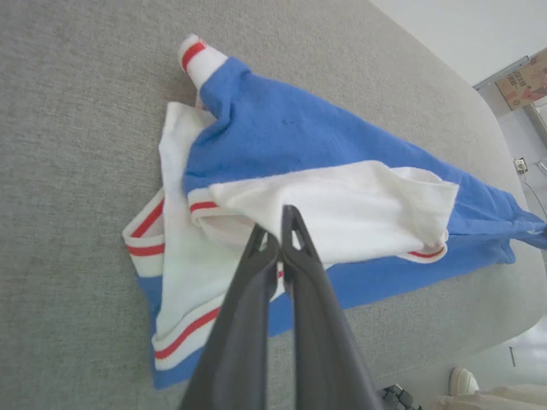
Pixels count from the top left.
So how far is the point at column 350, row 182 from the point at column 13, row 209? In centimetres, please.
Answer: My estimate is 15.1 cm.
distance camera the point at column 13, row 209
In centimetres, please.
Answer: It's 11.4 cm away.
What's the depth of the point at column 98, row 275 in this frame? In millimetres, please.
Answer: Roughly 129 mm from the viewpoint.
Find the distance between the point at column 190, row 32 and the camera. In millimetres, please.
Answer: The depth is 178 mm.
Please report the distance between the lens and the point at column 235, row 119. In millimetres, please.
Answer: Estimated at 152 mm.
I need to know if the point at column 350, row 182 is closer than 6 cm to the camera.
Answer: No.
